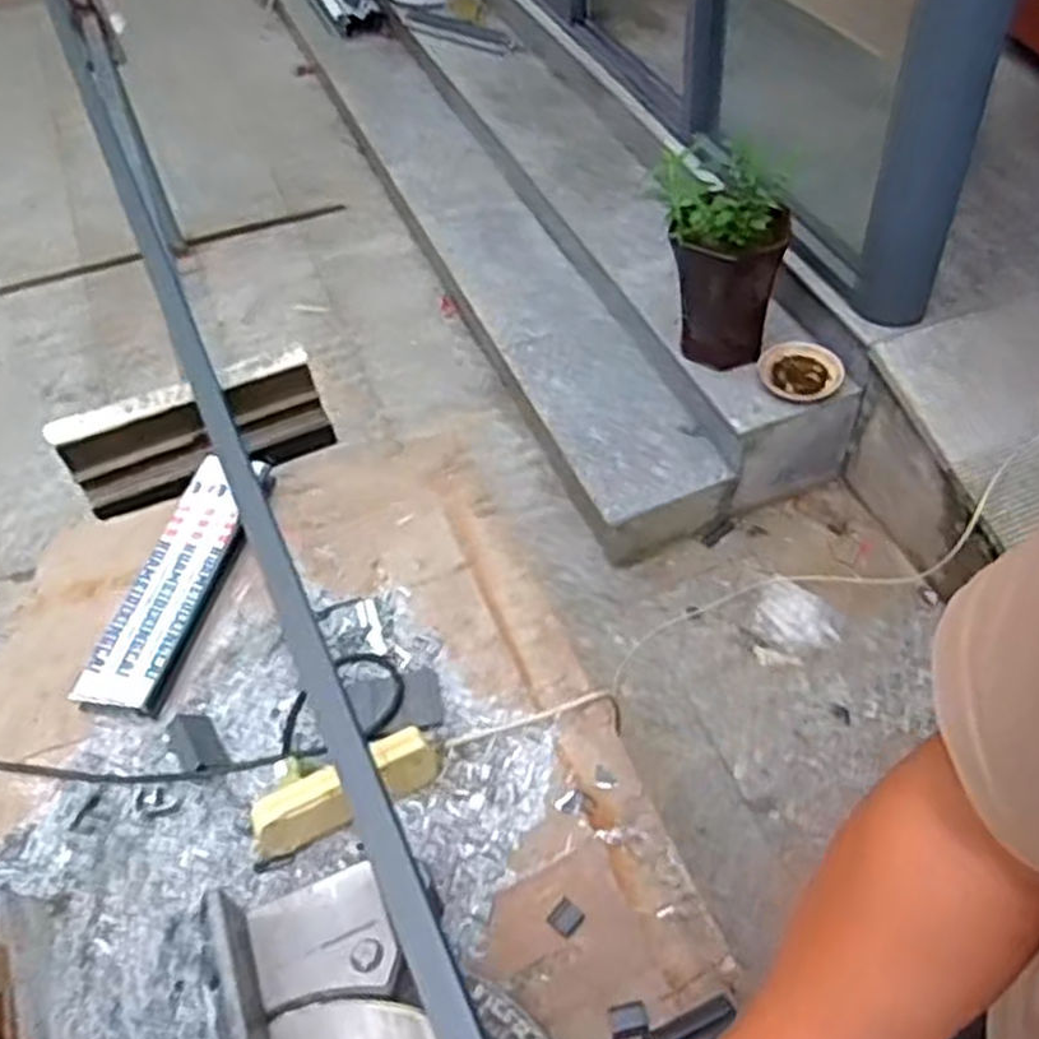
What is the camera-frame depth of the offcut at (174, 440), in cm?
116.3
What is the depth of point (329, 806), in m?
0.84
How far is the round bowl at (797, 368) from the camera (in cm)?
193.3
